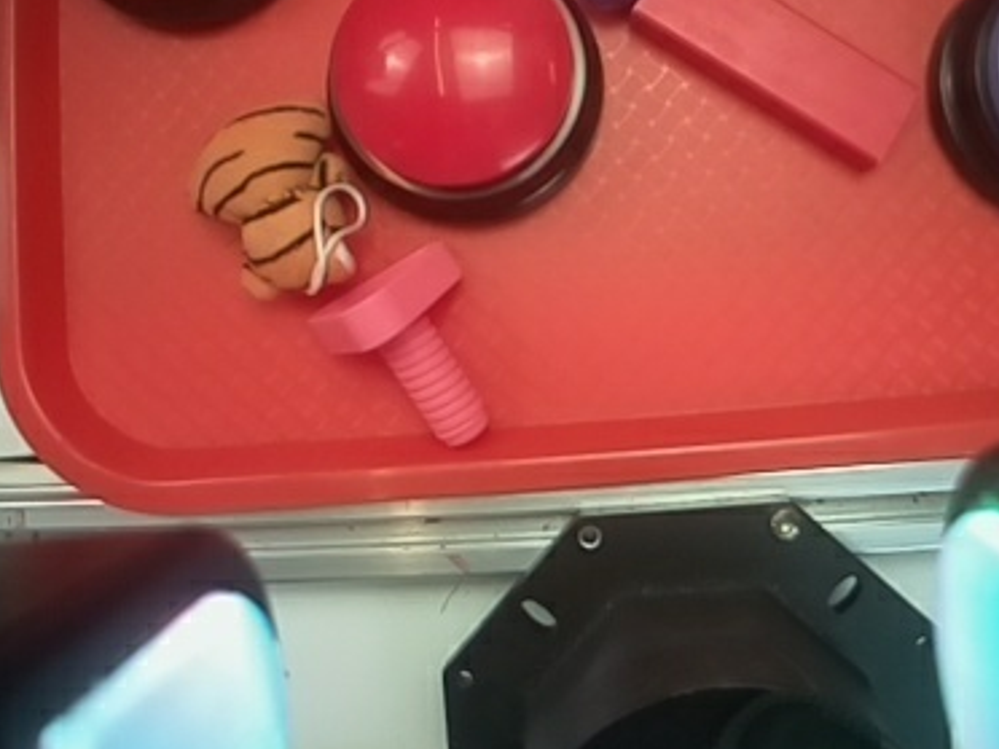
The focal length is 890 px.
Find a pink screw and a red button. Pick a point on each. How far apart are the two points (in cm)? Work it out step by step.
Pink screw: at (420, 334), depth ~ 26.8 cm
Red button: at (457, 76), depth ~ 25.1 cm
Difference in the image plane ~ 7.6 cm
Depth difference = 26.8 - 25.1 = 1.7 cm
Straight-line distance = sqrt(difference in the image plane**2 + depth difference**2) = sqrt(7.6**2 + 1.7**2) = 7.8 cm
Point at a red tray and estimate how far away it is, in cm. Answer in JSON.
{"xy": [637, 395], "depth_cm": 28.4}
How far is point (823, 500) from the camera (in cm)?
28.2
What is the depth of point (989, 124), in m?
0.27
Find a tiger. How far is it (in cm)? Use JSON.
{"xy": [277, 191], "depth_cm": 25.7}
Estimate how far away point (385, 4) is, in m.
0.25
